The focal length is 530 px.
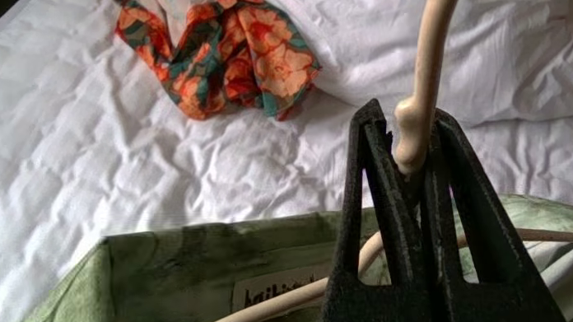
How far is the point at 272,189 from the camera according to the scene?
0.85 metres

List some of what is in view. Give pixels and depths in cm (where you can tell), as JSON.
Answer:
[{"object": "bunched duvet", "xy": [463, 7]}, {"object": "orange patterned garment", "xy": [212, 31], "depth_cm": 88.2}]

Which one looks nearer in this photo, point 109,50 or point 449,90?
point 449,90

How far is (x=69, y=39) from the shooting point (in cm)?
99.0

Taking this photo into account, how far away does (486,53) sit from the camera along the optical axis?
2.745ft

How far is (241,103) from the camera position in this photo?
3.004 ft

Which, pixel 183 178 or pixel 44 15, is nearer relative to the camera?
pixel 183 178

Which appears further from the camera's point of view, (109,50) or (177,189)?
(109,50)

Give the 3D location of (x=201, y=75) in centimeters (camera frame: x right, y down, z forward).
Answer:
(-13.3, -13.8, 88.0)

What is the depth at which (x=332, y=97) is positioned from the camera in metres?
0.95

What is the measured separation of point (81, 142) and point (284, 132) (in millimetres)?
312

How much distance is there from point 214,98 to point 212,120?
0.04 m

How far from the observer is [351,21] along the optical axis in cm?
86.0

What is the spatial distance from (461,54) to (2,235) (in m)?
0.72

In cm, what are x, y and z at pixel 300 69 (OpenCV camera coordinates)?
(2.4, -14.9, 87.0)

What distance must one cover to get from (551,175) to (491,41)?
260 mm

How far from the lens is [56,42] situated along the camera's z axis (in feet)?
3.23

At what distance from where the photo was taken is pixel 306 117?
934 millimetres
